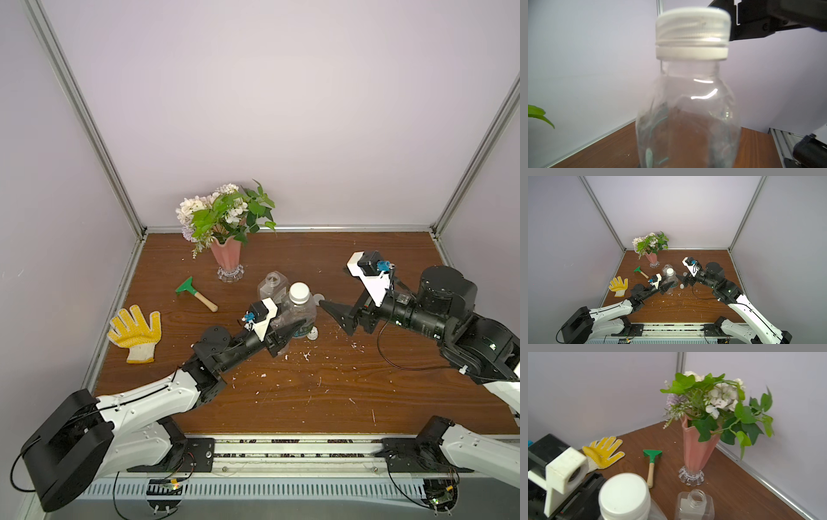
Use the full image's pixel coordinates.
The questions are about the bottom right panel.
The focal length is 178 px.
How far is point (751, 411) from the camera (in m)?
0.427
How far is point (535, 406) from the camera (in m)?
0.596
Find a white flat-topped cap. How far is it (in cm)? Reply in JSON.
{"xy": [624, 497], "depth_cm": 14.1}
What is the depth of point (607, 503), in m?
0.140
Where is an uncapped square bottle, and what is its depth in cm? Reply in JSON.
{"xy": [693, 518], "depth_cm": 40.3}
